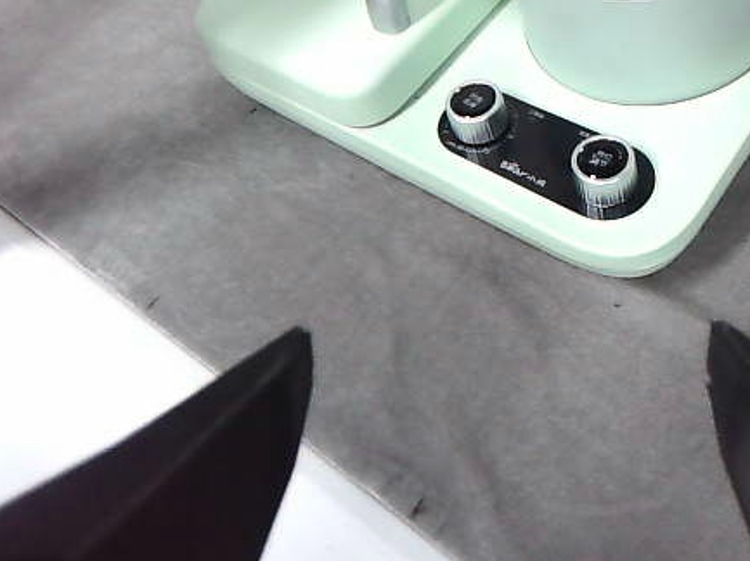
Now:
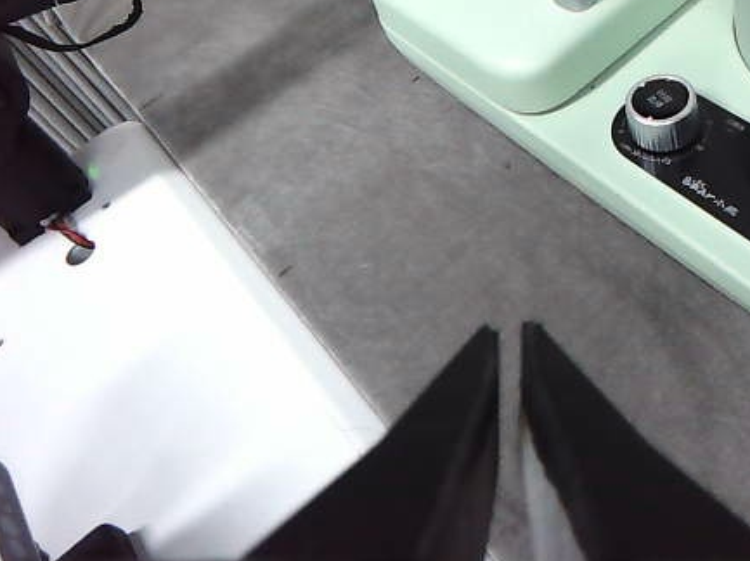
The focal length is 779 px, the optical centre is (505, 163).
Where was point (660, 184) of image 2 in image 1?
[484, 170]
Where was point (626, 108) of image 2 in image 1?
[447, 111]
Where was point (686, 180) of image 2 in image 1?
[503, 164]
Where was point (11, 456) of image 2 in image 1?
out of view
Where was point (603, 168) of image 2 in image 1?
[435, 164]
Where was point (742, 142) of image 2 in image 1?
[542, 127]
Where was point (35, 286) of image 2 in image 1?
out of view
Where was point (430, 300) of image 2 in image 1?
[297, 304]
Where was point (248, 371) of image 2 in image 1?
[131, 399]
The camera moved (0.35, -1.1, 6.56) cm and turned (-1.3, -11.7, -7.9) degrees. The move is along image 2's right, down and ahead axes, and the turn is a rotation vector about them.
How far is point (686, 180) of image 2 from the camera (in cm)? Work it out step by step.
Same point in image 1: (503, 164)
Lens distortion: small
With the camera's turn undone = (503, 164) rotated by (1.3, 11.7, 7.9) degrees = (665, 157)
Disparity in y = 157 − 180 = -23 px
Pixels from centre = 157 − 163 = -6 px
Depth = (focal length × move down − pixels from centre × move ahead) ÷ disparity = (779 × (-1.1) − (-6) × 6.56) ÷ (-23) = (-856.9 − (-39.36)) ÷ (-23) = -817.54 ÷ (-23) = 35.5 cm
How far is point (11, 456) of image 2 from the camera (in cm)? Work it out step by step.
Same point in image 1: out of view, so can't triangulate
Depth by eye ≈ 41.4 cm
